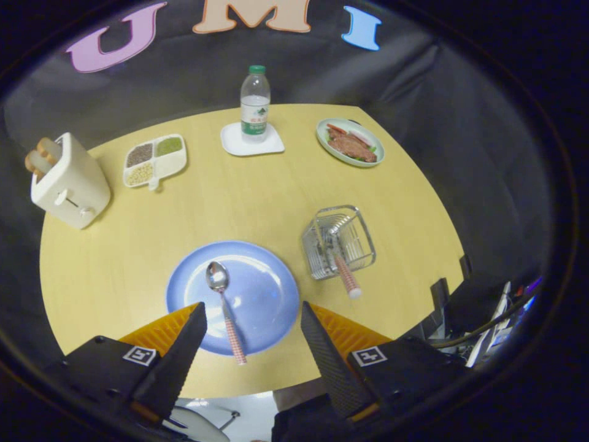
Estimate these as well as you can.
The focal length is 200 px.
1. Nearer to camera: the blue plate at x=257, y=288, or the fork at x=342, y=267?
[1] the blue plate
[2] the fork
[2] the fork
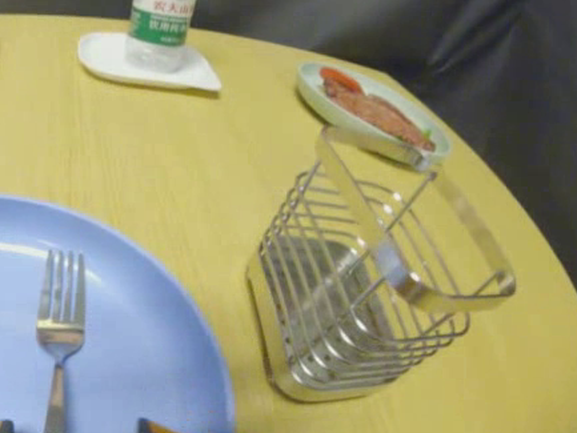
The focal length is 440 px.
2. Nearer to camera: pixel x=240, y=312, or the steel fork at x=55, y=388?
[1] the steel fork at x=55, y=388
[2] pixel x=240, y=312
[1] the steel fork at x=55, y=388
